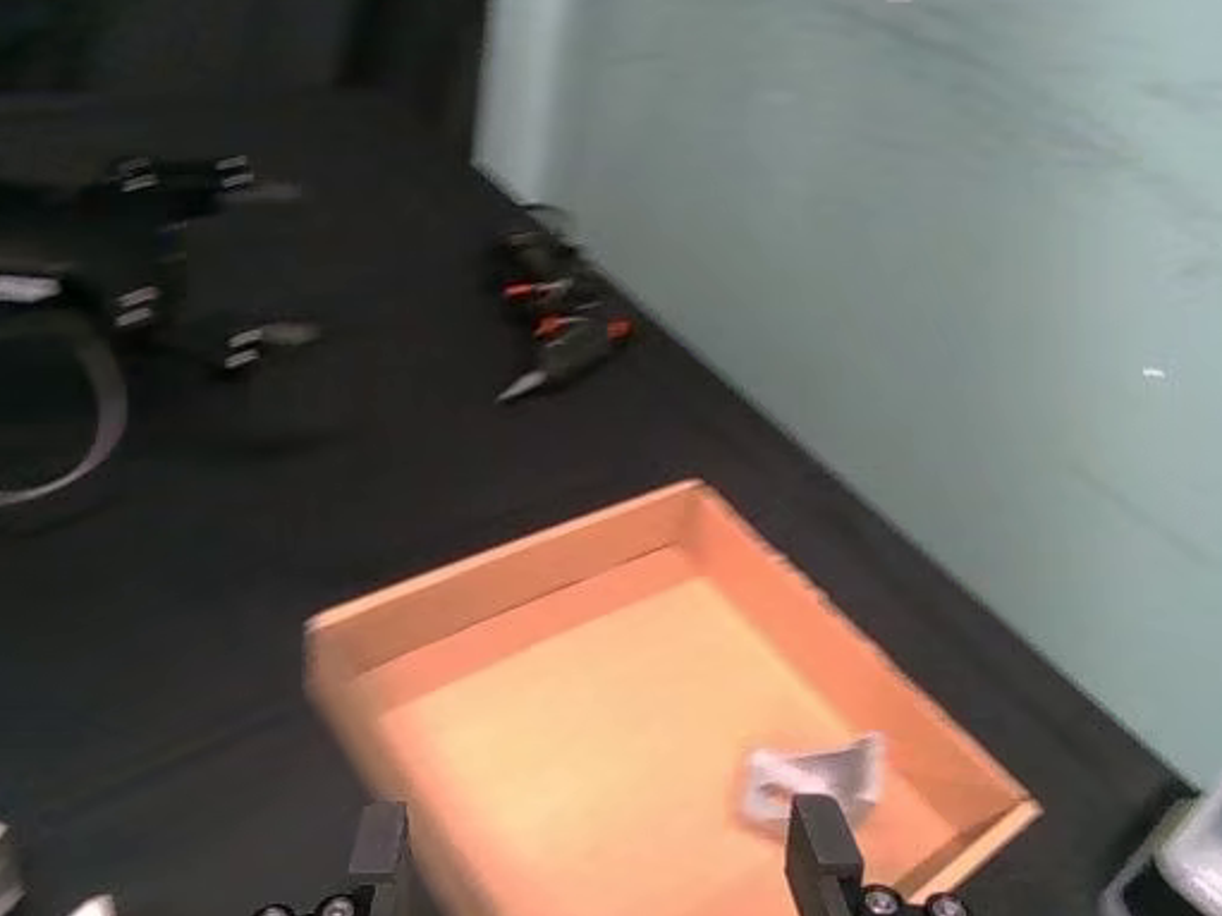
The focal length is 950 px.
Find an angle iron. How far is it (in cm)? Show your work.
Position in the image: (811, 773)
Edge pixels: (740, 795), (880, 779)
Span in pixels = √((880 − 740)² + (795 − 779)²) = 141 px
True span ≈ 5.6 cm
Distance from the camera = focal length × true span / span in pixels = 950 × 5.6 / 141 = 37.7 cm
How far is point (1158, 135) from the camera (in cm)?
60.2
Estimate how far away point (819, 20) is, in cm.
78.5
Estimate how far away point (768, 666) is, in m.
0.43
